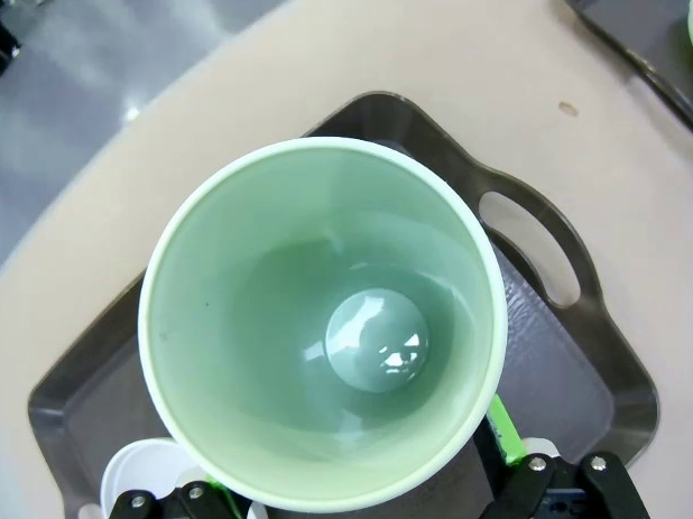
Measured in 3D, the distance from point <633, 11> to point <493, 452> is 410 mm.
Of the two, point <238, 234> and point <83, 86>, the farther is point <83, 86>.
Measured point to point, point <83, 86> and point <238, 234> are 1957 mm apart.
Measured in 3D, the distance from point <576, 156> to point <620, 476> is 244 mm.
Point <493, 452> appears at a camera distance of 104 mm.
